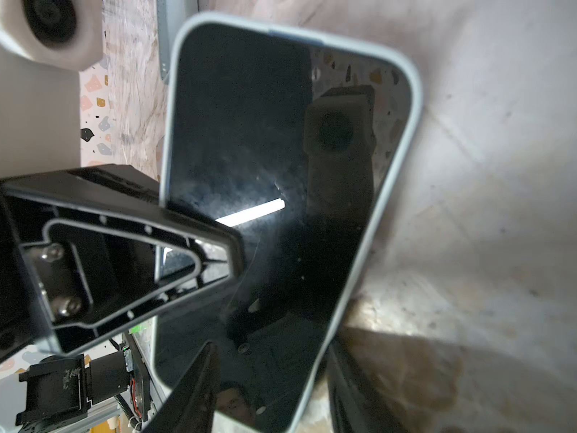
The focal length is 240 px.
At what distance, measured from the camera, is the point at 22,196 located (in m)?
0.071

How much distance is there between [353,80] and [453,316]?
0.216 feet

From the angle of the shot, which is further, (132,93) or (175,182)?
(132,93)

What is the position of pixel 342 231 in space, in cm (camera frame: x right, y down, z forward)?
(1.7, 0.5, 7.9)

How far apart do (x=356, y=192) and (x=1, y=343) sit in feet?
0.437

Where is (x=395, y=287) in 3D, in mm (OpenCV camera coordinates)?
(34, 21, 80)

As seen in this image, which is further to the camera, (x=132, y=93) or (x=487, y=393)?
(x=132, y=93)

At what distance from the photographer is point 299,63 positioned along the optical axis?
0.222ft

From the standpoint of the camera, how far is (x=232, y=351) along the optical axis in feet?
0.324

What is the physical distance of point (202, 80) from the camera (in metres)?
0.073

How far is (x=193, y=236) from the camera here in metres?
0.078

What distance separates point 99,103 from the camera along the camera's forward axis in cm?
62.2

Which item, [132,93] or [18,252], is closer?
[18,252]

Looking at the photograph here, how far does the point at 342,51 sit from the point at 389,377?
95 mm

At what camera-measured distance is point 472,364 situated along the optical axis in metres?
0.066

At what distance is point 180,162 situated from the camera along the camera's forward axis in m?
0.082

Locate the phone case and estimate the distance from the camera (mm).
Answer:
(408, 112), 67 mm

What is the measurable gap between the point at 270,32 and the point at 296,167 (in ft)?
0.116
